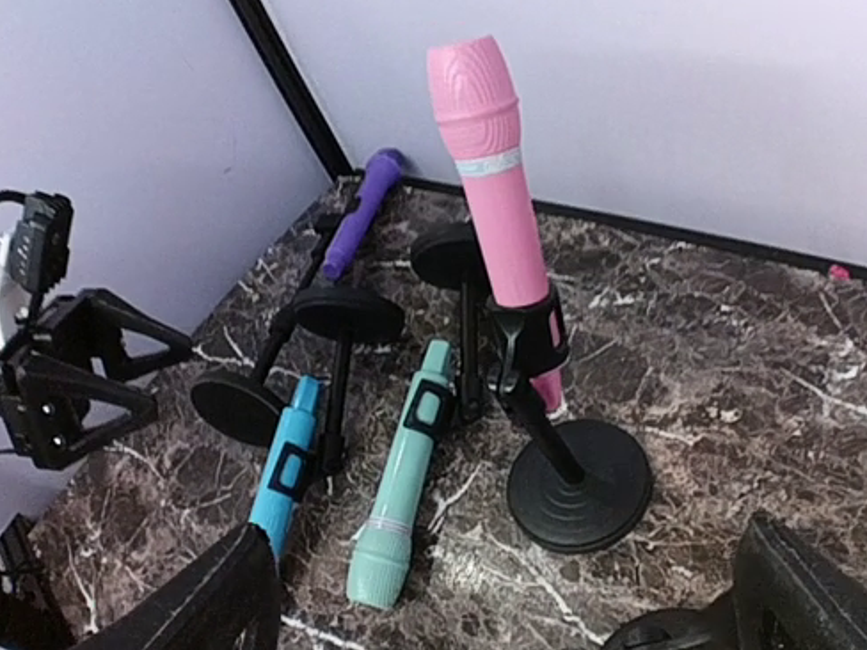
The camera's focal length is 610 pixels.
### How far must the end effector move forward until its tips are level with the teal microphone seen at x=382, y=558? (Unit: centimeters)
20.8 centimeters

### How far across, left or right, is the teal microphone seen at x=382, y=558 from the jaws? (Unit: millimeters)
left 92 millimeters

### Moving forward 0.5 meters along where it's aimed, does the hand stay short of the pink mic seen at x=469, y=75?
nope

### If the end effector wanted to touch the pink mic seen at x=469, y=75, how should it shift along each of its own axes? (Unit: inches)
left 0.7 inches / up 1.6 inches / forward 9.4 inches

